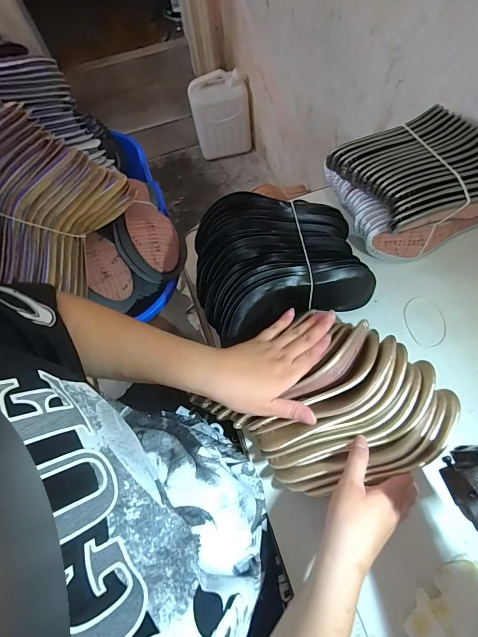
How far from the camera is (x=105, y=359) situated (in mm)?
345

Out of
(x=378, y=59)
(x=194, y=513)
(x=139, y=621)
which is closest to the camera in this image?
(x=139, y=621)

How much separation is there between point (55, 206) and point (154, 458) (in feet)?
1.179

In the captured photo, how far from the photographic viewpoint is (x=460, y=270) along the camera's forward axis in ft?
1.615

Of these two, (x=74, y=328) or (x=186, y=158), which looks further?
(x=186, y=158)

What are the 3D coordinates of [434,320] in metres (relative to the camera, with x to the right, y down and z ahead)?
(0.300, 0.004, 0.472)

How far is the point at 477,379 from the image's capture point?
432 mm

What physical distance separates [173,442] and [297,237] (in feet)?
1.087

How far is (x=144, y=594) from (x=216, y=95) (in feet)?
5.644

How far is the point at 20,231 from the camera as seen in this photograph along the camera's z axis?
0.445 meters

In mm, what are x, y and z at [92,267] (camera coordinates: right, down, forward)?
(-230, -80, 524)

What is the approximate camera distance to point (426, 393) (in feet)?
1.218

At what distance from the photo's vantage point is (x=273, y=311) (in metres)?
0.476

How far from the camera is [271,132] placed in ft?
4.610

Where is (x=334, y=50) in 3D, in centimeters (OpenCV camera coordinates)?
(23.3, -64.6, 78.8)

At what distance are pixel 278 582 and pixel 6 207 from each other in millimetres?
598

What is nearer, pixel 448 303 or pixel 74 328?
pixel 74 328

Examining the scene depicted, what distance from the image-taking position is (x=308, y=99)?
1.010 metres

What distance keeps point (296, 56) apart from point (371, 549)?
125.2cm

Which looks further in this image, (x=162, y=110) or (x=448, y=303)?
(x=162, y=110)

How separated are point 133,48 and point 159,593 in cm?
225.8

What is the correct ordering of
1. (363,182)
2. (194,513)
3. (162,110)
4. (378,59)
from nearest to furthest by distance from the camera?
(194,513), (363,182), (378,59), (162,110)

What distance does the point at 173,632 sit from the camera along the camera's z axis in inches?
7.02
